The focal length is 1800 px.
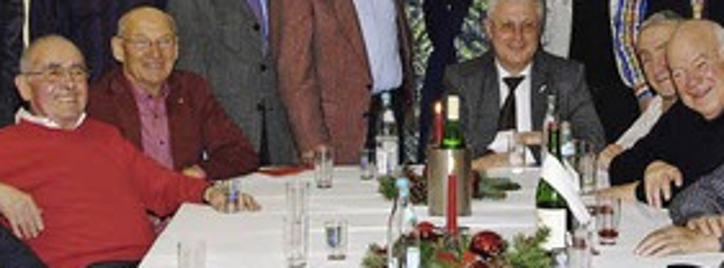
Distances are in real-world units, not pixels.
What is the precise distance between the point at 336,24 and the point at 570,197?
243 cm

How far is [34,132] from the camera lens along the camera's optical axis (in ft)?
15.8

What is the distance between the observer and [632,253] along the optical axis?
3899 millimetres

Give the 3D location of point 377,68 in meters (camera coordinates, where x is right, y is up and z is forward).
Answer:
(0.05, 0.22, 6.16)

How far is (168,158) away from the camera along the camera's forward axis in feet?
18.2

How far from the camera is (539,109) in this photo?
5695 millimetres

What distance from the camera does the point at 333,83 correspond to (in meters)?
6.06

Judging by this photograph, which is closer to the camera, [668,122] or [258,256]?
[258,256]

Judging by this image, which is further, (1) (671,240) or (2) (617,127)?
(2) (617,127)

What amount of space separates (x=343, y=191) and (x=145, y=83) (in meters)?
0.94

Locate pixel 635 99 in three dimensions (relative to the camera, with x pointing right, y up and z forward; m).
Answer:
(0.96, 0.12, 6.29)

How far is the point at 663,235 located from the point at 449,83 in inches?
77.5

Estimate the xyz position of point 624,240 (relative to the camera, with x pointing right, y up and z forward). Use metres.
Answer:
(0.60, -0.24, 4.09)

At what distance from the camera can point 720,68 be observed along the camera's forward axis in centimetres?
490

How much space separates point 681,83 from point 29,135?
1773 mm

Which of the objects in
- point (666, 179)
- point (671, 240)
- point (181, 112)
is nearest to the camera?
point (671, 240)

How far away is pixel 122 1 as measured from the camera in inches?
241

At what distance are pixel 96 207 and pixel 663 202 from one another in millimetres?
1495

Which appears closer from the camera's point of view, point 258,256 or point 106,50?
point 258,256

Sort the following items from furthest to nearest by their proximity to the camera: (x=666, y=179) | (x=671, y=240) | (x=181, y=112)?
(x=181, y=112), (x=666, y=179), (x=671, y=240)

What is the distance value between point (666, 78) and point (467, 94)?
0.64 m

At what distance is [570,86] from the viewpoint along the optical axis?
5725 mm

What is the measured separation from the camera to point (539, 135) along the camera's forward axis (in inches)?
219
